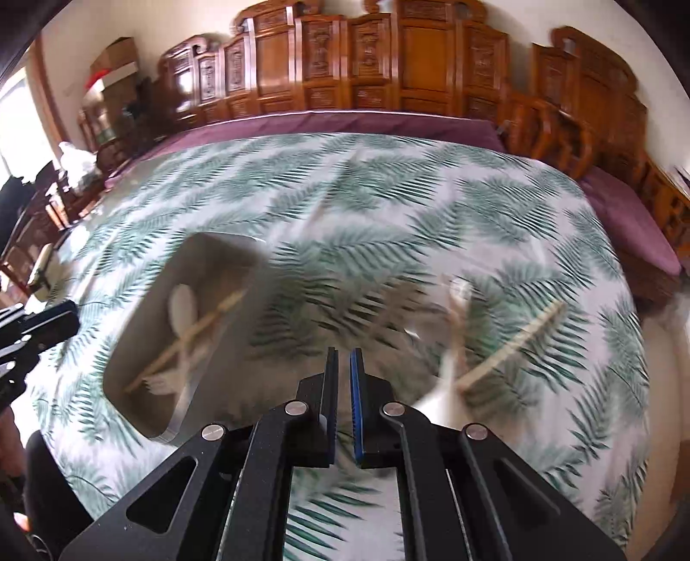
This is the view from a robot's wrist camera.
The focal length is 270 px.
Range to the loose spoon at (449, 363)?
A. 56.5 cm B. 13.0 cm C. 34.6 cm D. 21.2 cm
D
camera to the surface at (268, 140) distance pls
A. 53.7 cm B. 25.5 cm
A
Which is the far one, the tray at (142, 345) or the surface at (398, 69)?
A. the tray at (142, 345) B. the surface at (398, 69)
B
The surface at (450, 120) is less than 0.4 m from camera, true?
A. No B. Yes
A
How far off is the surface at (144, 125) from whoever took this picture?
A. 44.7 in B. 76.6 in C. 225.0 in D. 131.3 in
A
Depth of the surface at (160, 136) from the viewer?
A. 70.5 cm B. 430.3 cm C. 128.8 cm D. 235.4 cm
C
